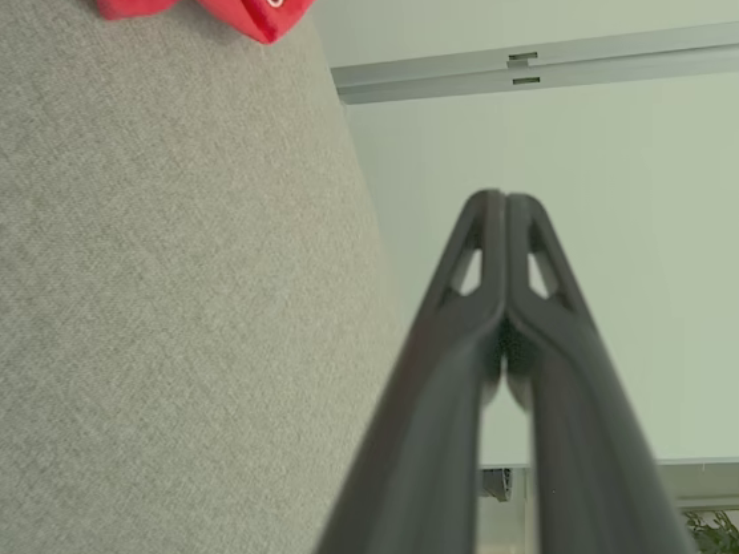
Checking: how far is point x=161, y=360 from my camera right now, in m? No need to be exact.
0.26m

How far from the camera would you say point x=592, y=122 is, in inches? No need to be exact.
30in

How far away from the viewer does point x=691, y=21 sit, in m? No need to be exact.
0.64m

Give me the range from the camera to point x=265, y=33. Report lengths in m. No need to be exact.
0.29m

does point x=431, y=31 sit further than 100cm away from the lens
Nope

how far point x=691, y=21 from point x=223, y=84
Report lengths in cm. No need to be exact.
58cm

